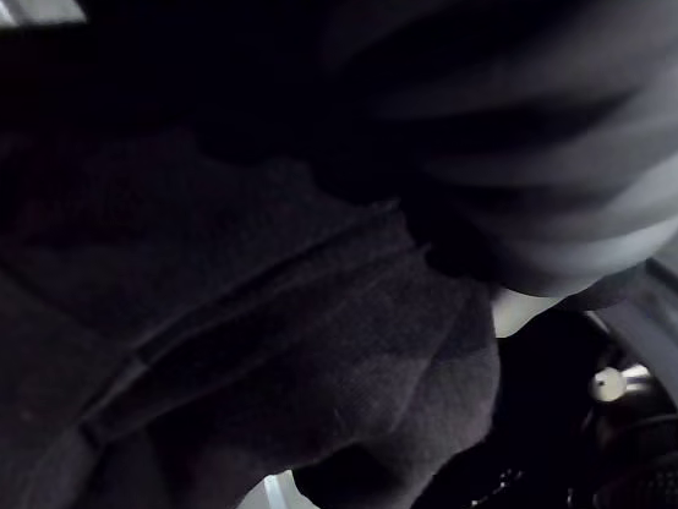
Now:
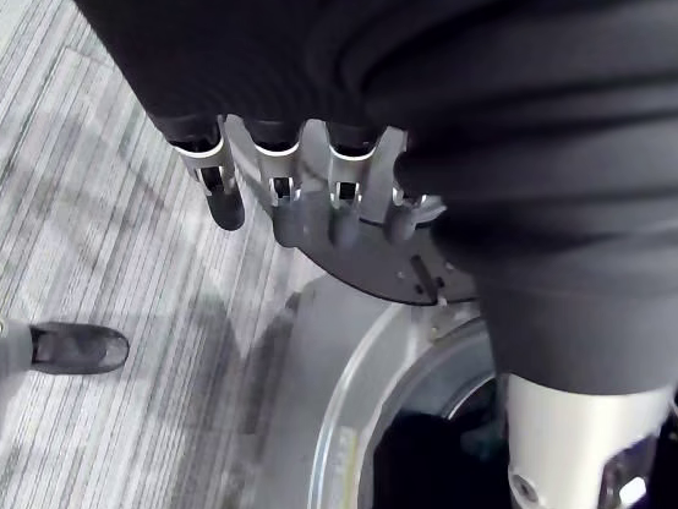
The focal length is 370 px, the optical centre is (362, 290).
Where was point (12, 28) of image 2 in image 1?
out of view
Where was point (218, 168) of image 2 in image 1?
moved
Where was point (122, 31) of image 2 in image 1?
on the gripper
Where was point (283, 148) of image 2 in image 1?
moved
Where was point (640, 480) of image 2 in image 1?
moved
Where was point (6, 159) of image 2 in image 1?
out of view
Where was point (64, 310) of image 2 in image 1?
out of view
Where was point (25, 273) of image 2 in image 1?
out of view
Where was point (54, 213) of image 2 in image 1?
out of view
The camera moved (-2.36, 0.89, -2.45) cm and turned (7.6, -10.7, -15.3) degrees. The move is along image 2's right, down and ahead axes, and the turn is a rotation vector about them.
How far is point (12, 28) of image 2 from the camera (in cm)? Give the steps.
In image 1: out of view, so can't triangulate
Depth by eye ≈ 51.8 cm
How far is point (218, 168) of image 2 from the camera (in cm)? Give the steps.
In image 1: it moved, so can't triangulate
Depth by eye ≈ 14.3 cm
